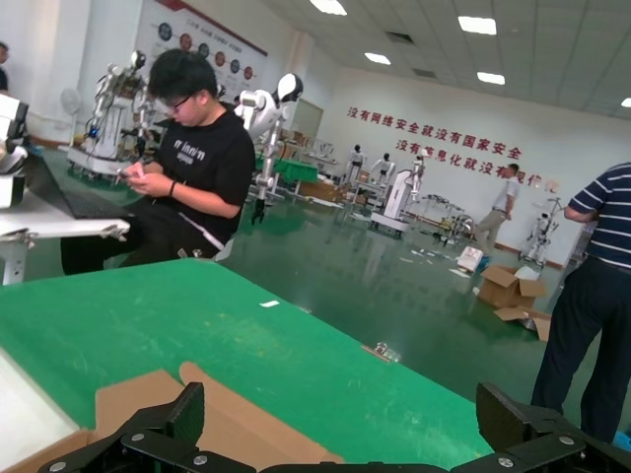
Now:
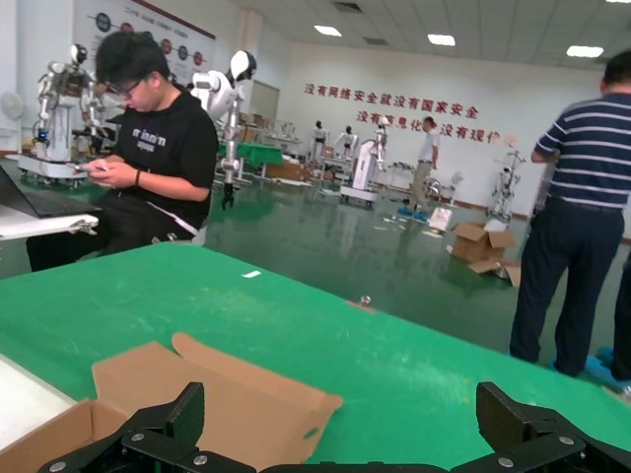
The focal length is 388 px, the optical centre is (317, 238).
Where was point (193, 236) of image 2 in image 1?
[219, 250]
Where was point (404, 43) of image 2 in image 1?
[452, 78]
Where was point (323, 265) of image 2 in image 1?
[344, 292]
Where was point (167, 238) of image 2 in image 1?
[192, 255]
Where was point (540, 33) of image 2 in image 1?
[595, 82]
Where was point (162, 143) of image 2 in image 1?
[200, 157]
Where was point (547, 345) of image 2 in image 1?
[571, 411]
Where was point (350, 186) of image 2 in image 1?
[381, 213]
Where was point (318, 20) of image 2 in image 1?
[370, 47]
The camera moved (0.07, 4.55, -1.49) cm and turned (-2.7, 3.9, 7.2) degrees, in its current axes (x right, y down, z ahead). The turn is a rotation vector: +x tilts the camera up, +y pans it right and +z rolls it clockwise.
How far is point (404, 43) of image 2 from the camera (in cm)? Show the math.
Same point in image 1: (452, 78)
Lens distortion: small
With the camera's turn undone = (452, 78) rotated by (2.7, -3.9, -7.2) degrees = (404, 45)
Parallax in y = 45 - 43 = 2 px, too small to triangulate
Depth ≈ 658.6 cm
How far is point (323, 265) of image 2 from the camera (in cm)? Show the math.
Same point in image 1: (344, 292)
Lens distortion: small
With the camera's turn undone = (344, 292) rotated by (2.7, -3.9, -7.2) degrees = (323, 271)
Parallax in y = 271 - 265 = 6 px, too small to triangulate
Depth ≈ 309.2 cm
